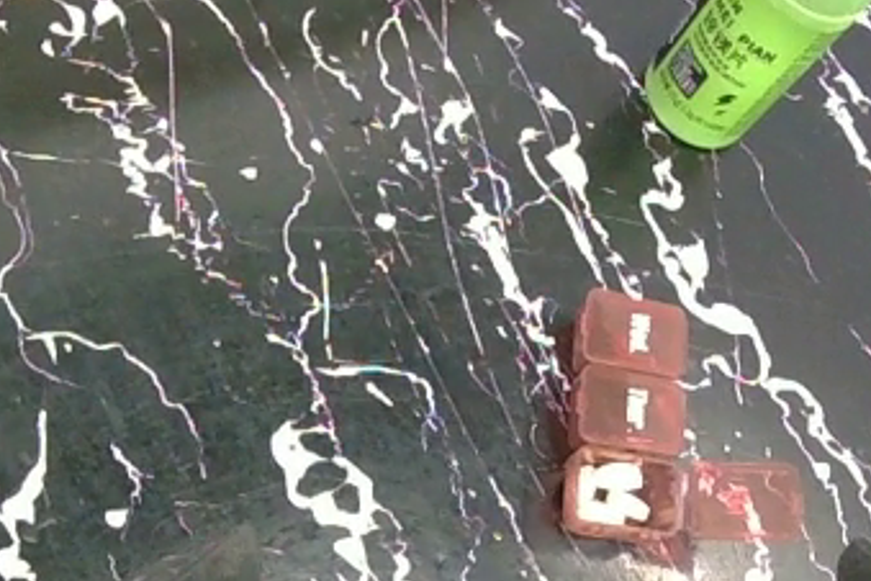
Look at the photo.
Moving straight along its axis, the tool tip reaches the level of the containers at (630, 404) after 0.147m.
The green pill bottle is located 0.263m from the end effector's fingertips.
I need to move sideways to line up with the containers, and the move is 0.026m right.
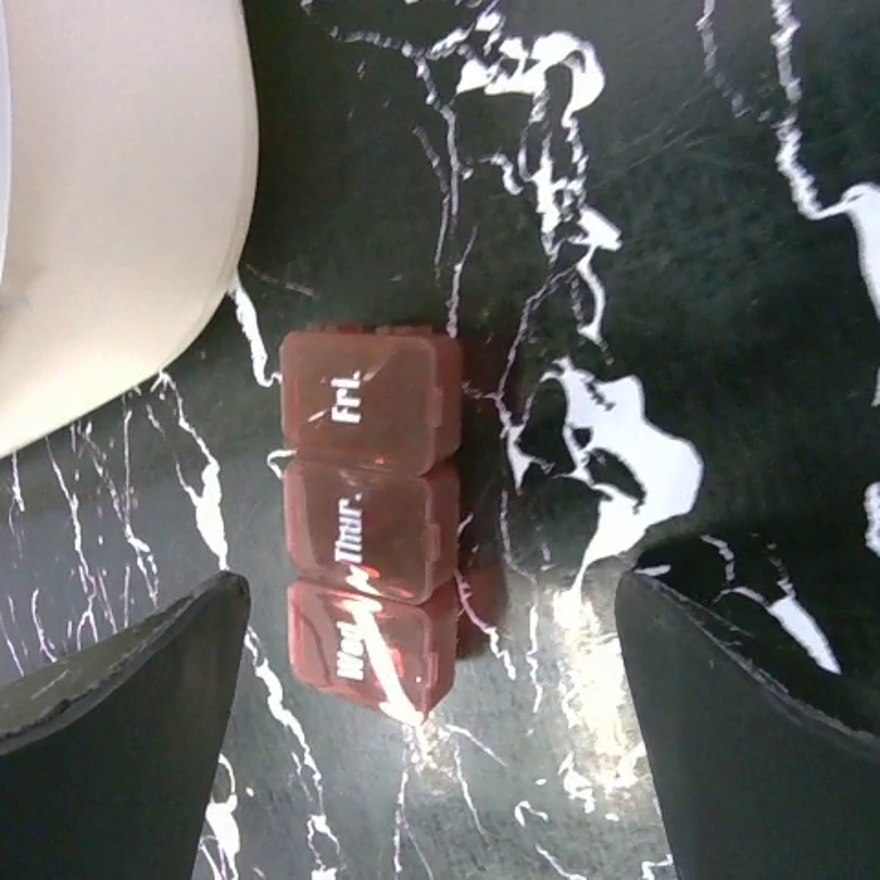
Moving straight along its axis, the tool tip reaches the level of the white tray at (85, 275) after 0.025m.
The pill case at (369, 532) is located 0.014m from the end effector's fingertips.
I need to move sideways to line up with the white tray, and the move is 0.062m left.
